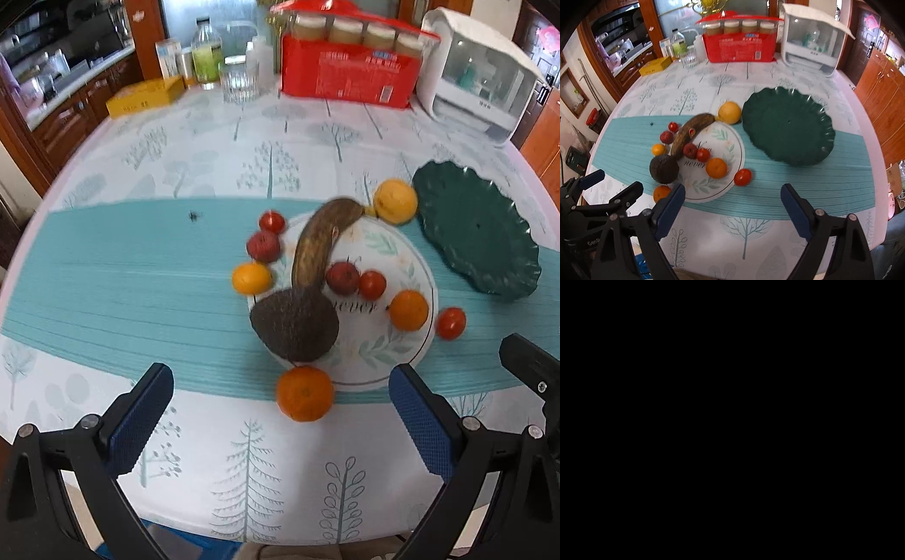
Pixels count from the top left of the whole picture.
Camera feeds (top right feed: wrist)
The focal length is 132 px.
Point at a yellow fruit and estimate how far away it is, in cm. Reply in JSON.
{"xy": [730, 113], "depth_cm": 28.1}
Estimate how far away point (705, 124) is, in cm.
30.6
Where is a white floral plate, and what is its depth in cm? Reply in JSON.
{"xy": [723, 189], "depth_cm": 24.6}
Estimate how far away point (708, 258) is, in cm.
18.0
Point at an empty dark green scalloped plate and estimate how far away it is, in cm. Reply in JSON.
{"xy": [789, 127], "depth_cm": 29.3}
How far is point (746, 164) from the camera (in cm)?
26.8
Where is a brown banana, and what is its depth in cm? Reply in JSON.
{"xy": [685, 136], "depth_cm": 27.7}
